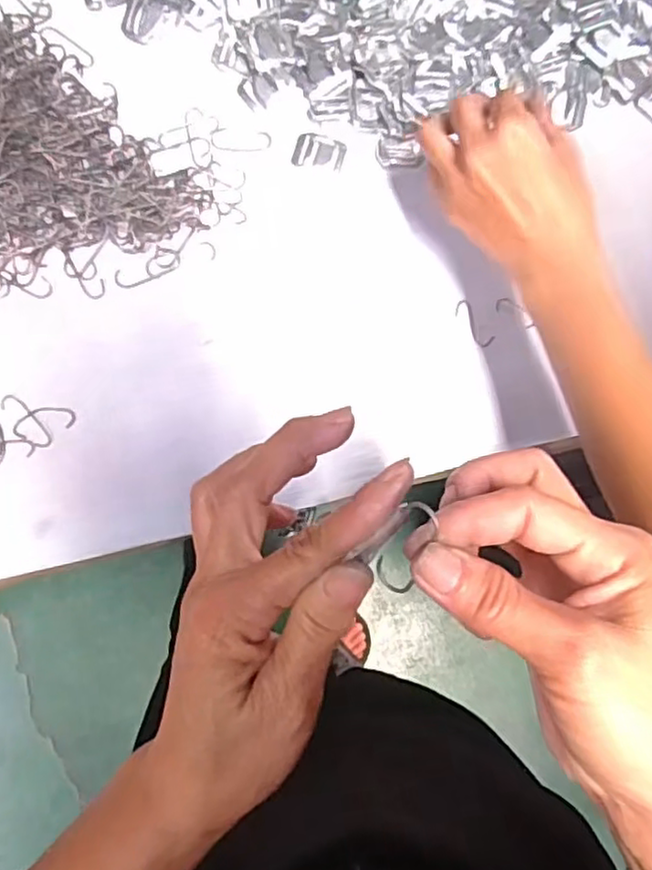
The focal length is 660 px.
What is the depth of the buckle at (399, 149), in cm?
45.1
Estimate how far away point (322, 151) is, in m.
0.45
